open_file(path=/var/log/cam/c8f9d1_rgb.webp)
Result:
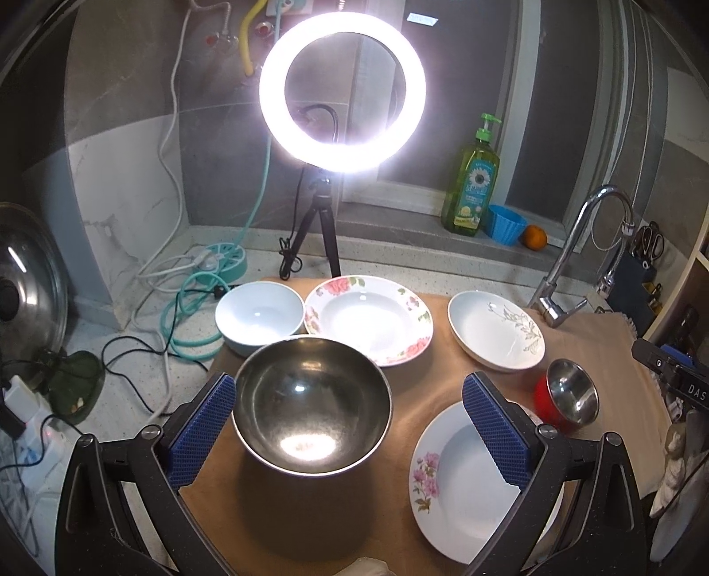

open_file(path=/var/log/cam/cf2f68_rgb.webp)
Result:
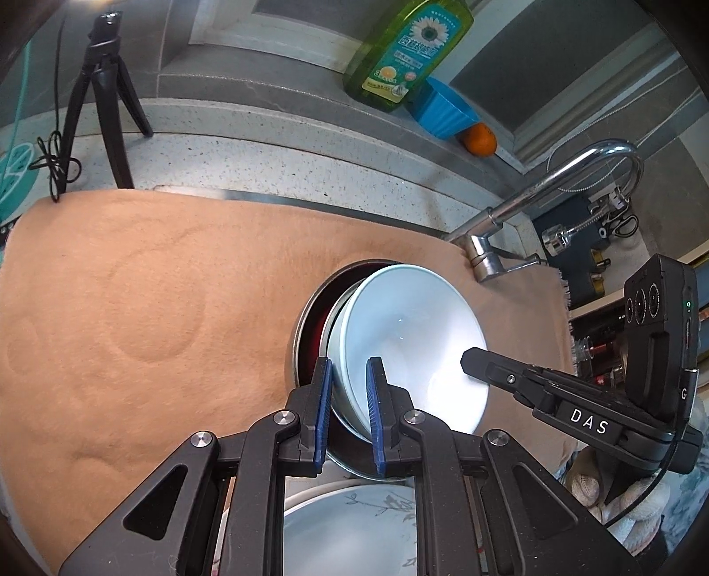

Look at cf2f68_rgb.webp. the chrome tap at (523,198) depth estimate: 272 mm
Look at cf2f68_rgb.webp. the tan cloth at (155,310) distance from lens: 164 mm
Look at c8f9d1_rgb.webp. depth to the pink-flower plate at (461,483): 199 mm
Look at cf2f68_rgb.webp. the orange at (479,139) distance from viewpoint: 383 mm
